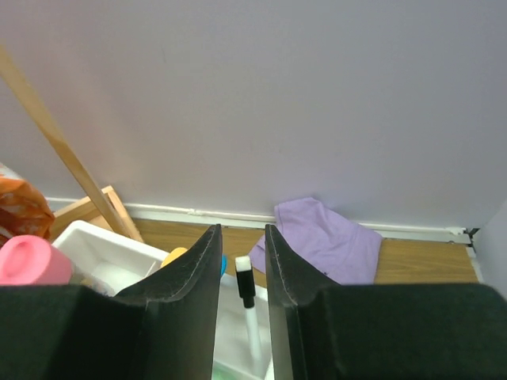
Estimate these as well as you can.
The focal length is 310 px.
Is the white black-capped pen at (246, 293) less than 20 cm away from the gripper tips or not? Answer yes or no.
Yes.
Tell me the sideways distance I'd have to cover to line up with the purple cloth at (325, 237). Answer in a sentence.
Centering the tool tip on the purple cloth at (325, 237) calls for a sideways translation of 12.8 cm right.
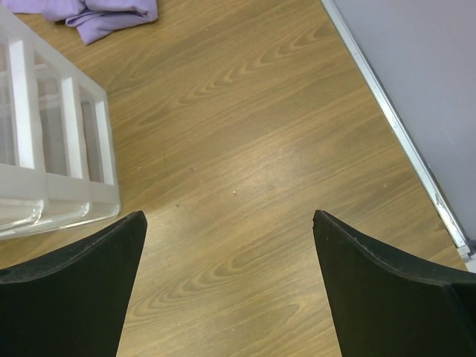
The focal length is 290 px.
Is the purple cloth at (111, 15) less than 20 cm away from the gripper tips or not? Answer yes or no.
No.
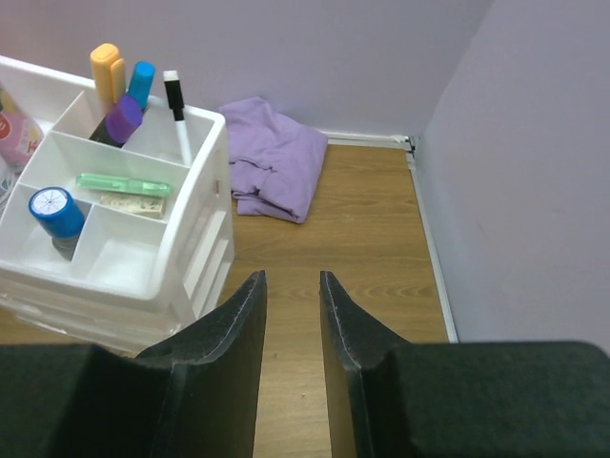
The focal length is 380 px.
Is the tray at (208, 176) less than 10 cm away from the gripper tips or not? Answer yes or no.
No.
